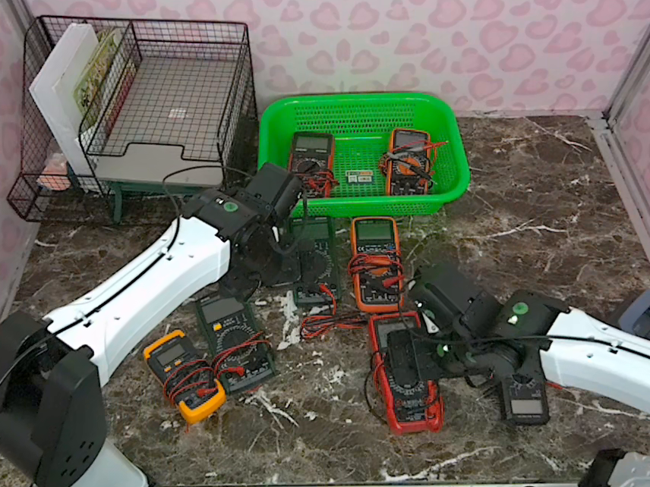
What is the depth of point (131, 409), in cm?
85.0
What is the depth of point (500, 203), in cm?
109.1
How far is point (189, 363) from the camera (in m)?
0.854
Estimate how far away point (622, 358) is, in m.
0.509
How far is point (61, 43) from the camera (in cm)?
98.7
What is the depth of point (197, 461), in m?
0.805
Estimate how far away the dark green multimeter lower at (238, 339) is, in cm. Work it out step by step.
Endpoints: (209, 347), (267, 331)
True span ≈ 9.2 cm
Apparent span = √((267 − 209)² + (347 − 331)²) = 60 px
Focal length ≈ 570 px
Distance from the camera = focal length × true span / apparent span = 570 × 9.2 / 60 = 87.4 cm
